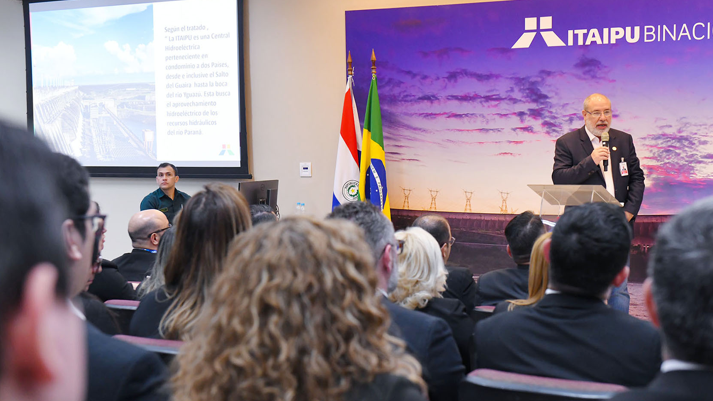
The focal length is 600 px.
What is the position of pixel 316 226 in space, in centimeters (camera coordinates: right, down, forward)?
(-7, 5, 106)

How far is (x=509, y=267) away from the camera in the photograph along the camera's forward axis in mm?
5711

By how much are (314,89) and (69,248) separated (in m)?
5.83

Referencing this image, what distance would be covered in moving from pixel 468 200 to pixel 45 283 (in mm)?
5509

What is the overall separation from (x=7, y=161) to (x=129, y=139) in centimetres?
679

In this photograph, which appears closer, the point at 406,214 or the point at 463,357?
the point at 463,357

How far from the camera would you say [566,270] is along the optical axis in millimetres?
1754

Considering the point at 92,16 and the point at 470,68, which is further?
the point at 92,16

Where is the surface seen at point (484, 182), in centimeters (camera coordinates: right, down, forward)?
(123, -17, 569)

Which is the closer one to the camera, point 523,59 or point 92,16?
point 523,59

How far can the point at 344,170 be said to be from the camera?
583 cm

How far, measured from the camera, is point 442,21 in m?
5.69

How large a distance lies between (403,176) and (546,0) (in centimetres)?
209

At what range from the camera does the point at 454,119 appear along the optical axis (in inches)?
225

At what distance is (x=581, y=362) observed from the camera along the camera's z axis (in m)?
1.62

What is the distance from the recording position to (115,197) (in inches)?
272

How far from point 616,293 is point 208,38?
483 centimetres

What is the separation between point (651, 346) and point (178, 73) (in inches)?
229

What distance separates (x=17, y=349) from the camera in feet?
1.29

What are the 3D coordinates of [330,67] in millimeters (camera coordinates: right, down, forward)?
(-268, -1369, 6155)

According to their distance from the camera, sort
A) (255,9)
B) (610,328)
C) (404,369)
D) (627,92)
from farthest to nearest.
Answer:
1. (255,9)
2. (627,92)
3. (610,328)
4. (404,369)

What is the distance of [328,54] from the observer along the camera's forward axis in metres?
6.15

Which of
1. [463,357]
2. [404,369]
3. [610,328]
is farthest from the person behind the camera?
[463,357]
